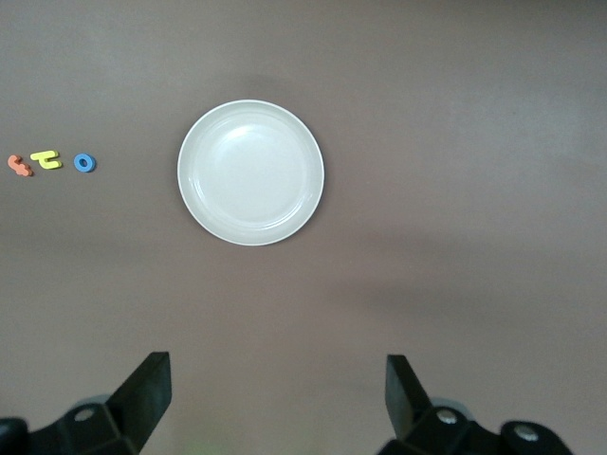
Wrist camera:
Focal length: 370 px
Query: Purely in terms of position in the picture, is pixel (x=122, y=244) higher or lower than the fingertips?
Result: higher
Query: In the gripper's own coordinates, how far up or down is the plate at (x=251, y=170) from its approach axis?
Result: up 10.1 cm
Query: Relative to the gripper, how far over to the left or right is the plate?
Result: left 6.2 cm
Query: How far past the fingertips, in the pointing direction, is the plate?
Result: 36.8 cm
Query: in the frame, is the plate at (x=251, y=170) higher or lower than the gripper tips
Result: higher
